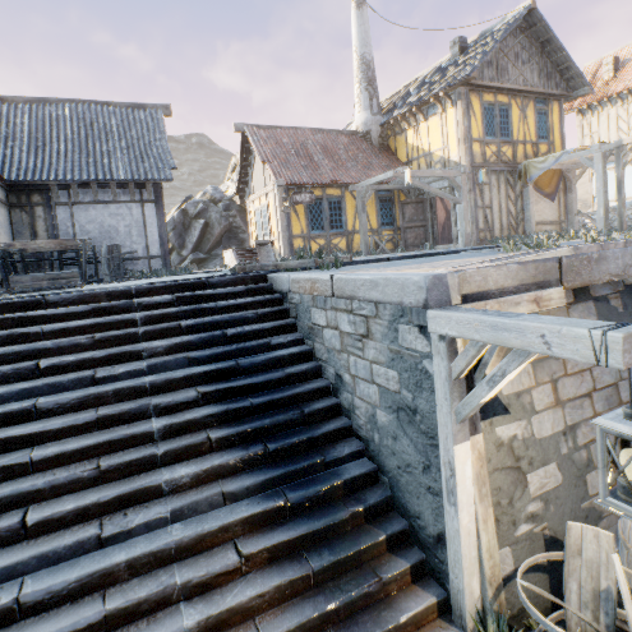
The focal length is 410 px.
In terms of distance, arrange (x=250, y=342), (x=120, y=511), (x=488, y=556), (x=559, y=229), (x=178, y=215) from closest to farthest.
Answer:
(x=488, y=556) < (x=120, y=511) < (x=250, y=342) < (x=559, y=229) < (x=178, y=215)

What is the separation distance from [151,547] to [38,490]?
124 cm

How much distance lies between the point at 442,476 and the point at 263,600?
1.87 metres

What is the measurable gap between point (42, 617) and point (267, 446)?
7.38 ft

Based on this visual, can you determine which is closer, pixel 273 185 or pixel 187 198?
pixel 273 185

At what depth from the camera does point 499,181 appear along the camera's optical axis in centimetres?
1565

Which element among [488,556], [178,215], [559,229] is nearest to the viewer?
[488,556]

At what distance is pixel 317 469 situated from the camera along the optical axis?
15.5 ft

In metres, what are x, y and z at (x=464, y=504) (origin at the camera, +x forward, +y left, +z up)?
(3.62, -1.25, -1.58)

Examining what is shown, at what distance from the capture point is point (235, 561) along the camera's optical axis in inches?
152

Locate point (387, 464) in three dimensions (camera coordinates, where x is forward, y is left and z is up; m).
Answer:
(4.56, -0.77, -1.57)

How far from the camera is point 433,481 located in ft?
12.7

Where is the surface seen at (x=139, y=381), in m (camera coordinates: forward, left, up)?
(5.06, 2.15, -0.77)

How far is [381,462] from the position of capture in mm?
4684

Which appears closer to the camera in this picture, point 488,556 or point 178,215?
point 488,556

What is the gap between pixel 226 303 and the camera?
6350 millimetres

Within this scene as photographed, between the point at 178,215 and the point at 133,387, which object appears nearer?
the point at 133,387

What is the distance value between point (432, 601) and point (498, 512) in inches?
39.0

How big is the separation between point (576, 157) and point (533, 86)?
399cm

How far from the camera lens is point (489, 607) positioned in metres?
3.75

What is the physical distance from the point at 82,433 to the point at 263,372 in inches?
85.7

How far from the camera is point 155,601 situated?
11.8 ft

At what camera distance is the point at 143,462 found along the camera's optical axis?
4.40 meters
